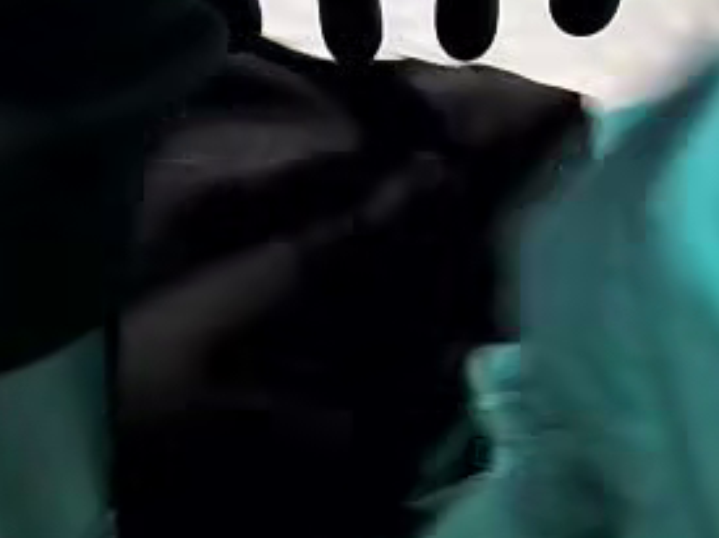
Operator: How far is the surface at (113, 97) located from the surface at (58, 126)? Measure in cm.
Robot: ~0.4 cm
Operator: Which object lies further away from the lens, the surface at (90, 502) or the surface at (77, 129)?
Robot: the surface at (90, 502)
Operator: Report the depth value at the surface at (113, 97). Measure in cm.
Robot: ~5.9 cm
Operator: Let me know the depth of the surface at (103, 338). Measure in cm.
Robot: ~7.1 cm
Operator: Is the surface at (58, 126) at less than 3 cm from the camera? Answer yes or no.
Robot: no
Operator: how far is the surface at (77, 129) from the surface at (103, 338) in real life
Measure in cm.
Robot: ~2.1 cm
